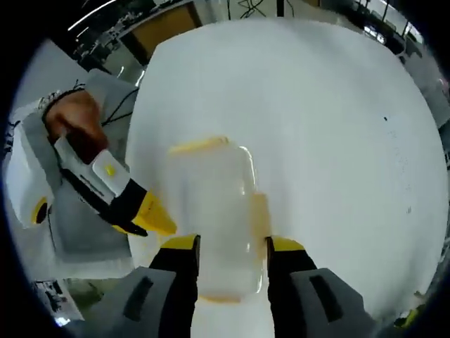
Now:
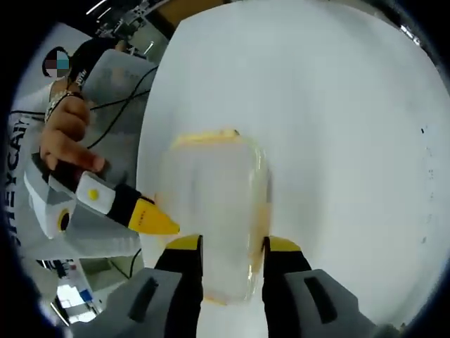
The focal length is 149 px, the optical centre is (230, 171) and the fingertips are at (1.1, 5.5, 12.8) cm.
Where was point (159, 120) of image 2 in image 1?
[145, 132]
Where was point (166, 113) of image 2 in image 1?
[151, 125]
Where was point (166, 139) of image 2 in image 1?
[155, 150]
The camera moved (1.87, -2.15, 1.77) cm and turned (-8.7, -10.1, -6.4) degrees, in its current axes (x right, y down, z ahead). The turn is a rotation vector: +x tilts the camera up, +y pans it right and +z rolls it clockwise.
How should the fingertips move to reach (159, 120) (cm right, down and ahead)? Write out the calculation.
In image 1: (145, 132)
Lens distortion: too large to triangulate
Estimated depth ≈ 25.9 cm
Right of the camera ≈ -14.2 cm
Down from the camera ≈ -10.2 cm
From the fingertips = (right, down, depth) - fingertips = (-14.2, -10.2, 25.9) - (1.1, 5.5, 12.8) = (-15.3, -15.7, 13.1) cm
Is that point where the fingertips would close? no
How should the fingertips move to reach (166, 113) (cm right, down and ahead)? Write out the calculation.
In image 1: (151, 125)
Lens distortion: too large to triangulate
Estimated depth ≈ 25.4 cm
Right of the camera ≈ -12.5 cm
Down from the camera ≈ -11.3 cm
From the fingertips = (right, down, depth) - fingertips = (-12.5, -11.3, 25.4) - (1.1, 5.5, 12.8) = (-13.6, -16.8, 12.6) cm
Is that point where the fingertips would close? no
